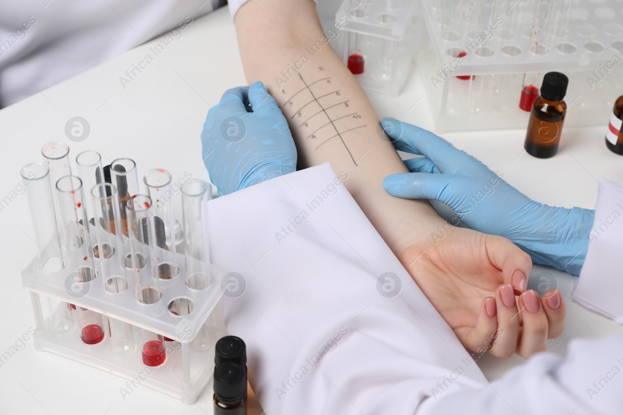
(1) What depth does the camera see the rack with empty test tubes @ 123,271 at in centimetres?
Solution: 50.2
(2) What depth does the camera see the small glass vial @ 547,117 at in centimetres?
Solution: 68.3
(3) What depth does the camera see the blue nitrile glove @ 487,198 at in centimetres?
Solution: 61.7
